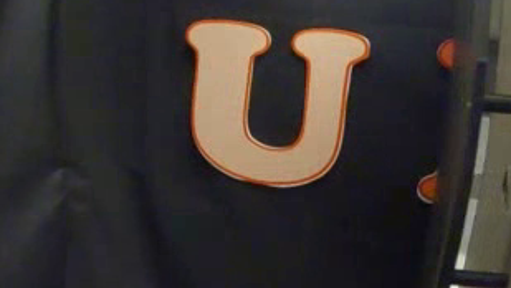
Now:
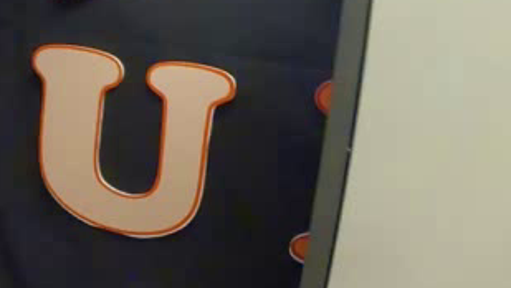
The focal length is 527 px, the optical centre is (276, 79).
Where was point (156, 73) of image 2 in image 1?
[300, 39]
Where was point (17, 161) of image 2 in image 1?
[167, 127]
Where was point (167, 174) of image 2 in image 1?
[310, 127]
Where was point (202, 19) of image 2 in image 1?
out of view
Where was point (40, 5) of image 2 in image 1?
out of view
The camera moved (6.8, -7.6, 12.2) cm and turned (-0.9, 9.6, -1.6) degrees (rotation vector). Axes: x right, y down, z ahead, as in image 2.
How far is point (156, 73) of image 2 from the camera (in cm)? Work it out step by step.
Same point in image 1: (300, 39)
Lens distortion: too large to triangulate
Depth by eye ≈ 74.4 cm
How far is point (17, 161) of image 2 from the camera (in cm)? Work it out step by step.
Same point in image 1: (167, 127)
Lens distortion: too large to triangulate
Depth by eye ≈ 78.5 cm
